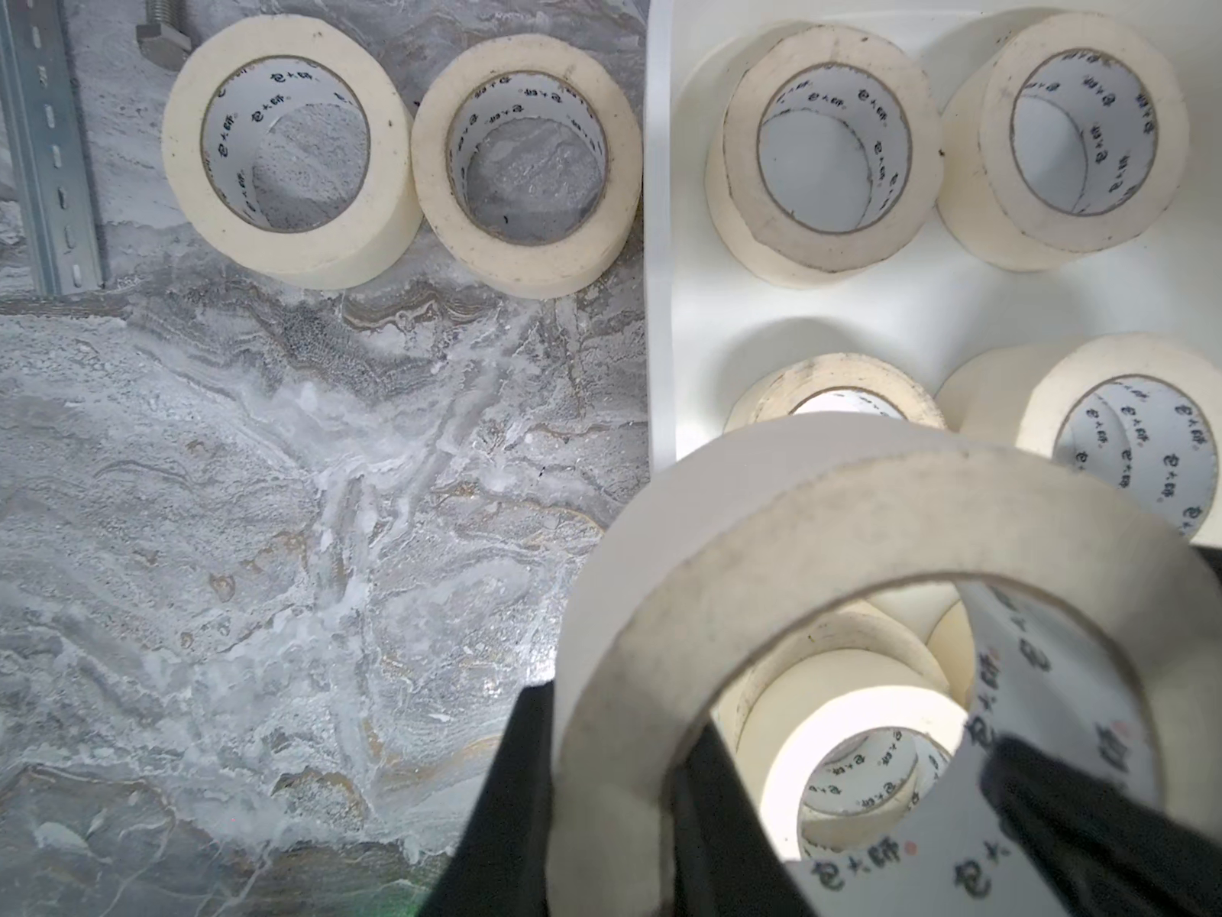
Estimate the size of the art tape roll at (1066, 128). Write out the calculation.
True size ≈ 11.6 cm
Edges: (982, 67), (1141, 232)
Size in pixels = √((1141 - 982)² + (232 - 67)²) = 229 px
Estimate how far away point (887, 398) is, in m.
0.260
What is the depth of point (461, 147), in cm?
26.7
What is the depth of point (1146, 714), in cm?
8.3
